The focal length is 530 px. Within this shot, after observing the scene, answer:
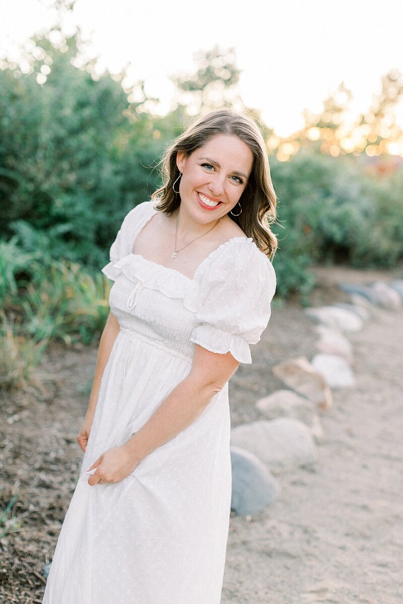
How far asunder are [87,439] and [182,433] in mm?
586

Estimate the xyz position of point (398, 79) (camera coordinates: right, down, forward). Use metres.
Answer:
(8.52, -9.60, 22.98)

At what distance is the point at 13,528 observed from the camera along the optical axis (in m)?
2.62

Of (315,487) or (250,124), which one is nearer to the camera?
(250,124)

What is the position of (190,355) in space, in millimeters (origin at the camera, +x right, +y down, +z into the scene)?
(-34, 166, 1666)

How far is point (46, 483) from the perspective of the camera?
3074mm

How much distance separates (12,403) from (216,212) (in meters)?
2.73

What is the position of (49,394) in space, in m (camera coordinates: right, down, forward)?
(-1.17, 0.71, 4.09)

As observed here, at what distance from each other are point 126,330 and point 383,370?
205 inches

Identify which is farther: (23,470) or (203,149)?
(23,470)

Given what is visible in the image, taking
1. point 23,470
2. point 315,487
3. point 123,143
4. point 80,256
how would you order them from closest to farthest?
point 23,470 < point 315,487 < point 80,256 < point 123,143

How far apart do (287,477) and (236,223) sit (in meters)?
2.53

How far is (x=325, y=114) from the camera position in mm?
15148

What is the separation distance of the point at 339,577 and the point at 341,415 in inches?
90.5

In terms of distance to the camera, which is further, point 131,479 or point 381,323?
point 381,323

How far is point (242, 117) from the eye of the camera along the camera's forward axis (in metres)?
1.74

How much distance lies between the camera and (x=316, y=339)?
6.81m

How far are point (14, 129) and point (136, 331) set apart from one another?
4976 millimetres

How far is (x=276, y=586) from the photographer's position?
273cm

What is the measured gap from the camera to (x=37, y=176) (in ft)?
19.7

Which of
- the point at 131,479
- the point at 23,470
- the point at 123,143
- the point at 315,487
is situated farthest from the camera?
the point at 123,143

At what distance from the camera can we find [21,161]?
605 cm

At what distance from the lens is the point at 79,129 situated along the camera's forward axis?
6.45m
